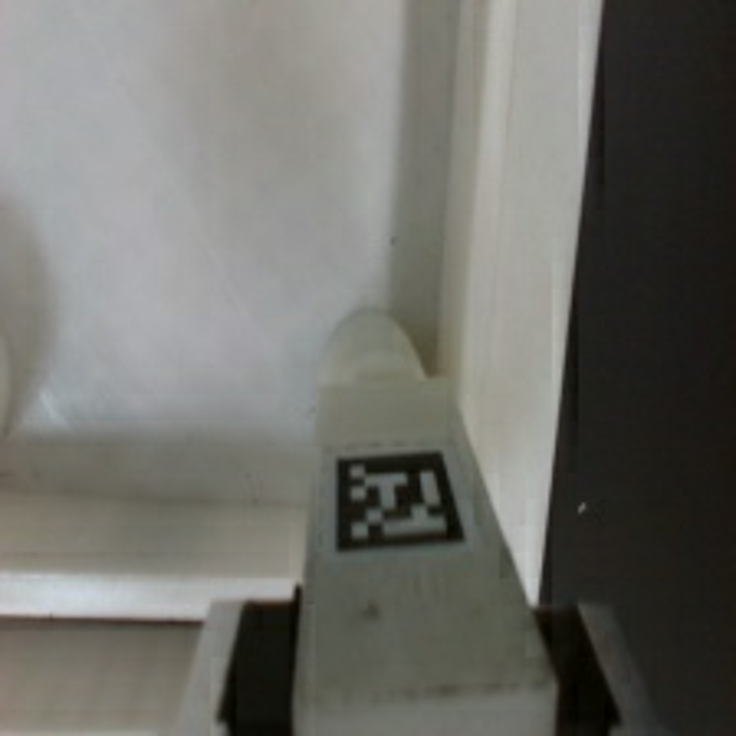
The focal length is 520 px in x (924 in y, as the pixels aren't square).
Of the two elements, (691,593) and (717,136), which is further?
(691,593)

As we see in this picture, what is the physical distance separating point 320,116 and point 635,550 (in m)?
0.14

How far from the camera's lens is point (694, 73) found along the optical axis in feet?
0.52

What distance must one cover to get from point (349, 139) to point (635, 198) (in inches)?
3.52

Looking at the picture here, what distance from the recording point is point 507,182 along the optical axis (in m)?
0.12

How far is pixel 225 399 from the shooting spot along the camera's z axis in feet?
0.48

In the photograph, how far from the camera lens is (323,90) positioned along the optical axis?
13.9 cm

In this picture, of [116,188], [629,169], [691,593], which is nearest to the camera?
[116,188]

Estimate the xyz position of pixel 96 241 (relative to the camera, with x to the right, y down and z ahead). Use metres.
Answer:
(-0.072, -0.018, 0.137)

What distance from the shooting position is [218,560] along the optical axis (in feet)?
0.44

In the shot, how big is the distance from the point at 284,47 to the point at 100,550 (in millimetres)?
86

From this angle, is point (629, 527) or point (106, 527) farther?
point (629, 527)

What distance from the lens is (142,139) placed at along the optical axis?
0.14m

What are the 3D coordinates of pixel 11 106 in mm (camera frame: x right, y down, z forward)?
(-90, -36, 129)

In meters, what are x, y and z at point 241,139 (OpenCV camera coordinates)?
(-0.035, -0.033, 0.138)

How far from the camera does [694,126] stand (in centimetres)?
16.0

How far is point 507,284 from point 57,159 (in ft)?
0.38

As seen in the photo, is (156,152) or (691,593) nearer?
(156,152)

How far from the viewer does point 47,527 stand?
13.5 cm

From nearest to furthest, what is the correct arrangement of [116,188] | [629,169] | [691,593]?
[116,188] < [629,169] < [691,593]

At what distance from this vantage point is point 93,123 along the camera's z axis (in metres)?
0.13

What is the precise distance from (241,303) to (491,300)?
6.8 centimetres

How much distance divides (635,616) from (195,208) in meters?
0.17
